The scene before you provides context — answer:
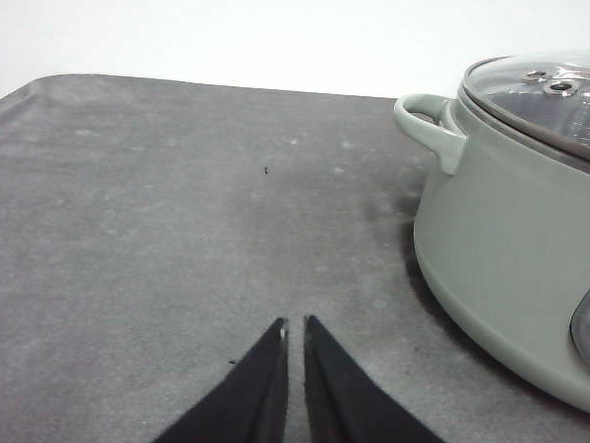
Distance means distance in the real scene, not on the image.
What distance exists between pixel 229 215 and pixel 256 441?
0.327 m

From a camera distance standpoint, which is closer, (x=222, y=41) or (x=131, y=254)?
(x=131, y=254)

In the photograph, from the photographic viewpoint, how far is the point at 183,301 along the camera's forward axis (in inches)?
11.86

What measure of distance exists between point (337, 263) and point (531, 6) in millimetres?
559

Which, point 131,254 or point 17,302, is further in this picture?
point 131,254

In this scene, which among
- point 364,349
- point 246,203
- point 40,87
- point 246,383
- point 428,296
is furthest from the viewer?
point 40,87

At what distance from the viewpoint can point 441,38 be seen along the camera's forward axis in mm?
681

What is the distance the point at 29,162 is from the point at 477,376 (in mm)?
441

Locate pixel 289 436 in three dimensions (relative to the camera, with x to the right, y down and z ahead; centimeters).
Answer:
(-0.3, 10.7, 22.6)

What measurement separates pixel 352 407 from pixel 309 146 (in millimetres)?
480

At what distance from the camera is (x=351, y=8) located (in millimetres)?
658

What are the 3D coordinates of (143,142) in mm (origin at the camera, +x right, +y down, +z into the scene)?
(-172, -90, 513)

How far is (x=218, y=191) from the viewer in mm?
431

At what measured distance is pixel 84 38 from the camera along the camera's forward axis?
0.676 m

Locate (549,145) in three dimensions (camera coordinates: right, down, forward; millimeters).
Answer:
(116, -35, 204)

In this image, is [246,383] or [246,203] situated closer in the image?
[246,383]

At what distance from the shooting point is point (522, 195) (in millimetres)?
218

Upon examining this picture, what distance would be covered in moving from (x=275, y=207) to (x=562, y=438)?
27.0cm

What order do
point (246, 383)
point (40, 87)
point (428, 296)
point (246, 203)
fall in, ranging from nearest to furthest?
1. point (246, 383)
2. point (428, 296)
3. point (246, 203)
4. point (40, 87)

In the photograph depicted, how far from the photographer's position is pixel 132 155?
0.483 m

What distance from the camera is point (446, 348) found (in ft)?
0.925

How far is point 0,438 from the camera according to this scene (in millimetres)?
214

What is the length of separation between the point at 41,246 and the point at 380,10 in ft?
1.822
